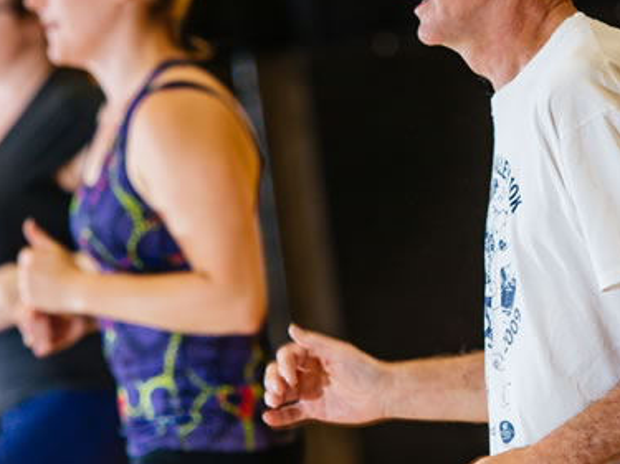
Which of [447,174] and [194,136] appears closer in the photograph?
[447,174]

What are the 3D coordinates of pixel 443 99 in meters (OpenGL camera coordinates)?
(0.15, 0.15, -3.92)

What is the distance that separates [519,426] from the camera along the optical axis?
3.11m

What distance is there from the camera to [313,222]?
34.3 feet

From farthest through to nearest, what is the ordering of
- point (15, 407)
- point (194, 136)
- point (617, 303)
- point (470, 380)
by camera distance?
point (15, 407) > point (194, 136) > point (470, 380) > point (617, 303)

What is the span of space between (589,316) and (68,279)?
5.79 ft

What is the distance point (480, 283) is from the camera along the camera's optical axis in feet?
11.2

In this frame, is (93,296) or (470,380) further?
(93,296)

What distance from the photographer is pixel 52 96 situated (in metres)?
5.81

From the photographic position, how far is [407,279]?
399cm

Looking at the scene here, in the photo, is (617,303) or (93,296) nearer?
(617,303)

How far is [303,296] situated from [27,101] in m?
4.62

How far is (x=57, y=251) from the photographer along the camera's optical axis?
4.80 m

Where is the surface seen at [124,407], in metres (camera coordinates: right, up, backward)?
(-0.26, -0.24, -4.76)

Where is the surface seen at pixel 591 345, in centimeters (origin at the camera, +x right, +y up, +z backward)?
(25, -10, -303)

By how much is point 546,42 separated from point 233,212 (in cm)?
146

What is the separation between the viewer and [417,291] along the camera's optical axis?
4.06 m

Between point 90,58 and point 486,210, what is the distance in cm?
171

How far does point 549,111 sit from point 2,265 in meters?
2.86

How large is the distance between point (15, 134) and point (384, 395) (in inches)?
90.4

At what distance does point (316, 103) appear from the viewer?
1031cm

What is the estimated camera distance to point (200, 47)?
5202 millimetres

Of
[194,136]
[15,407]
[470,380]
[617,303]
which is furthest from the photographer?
[15,407]
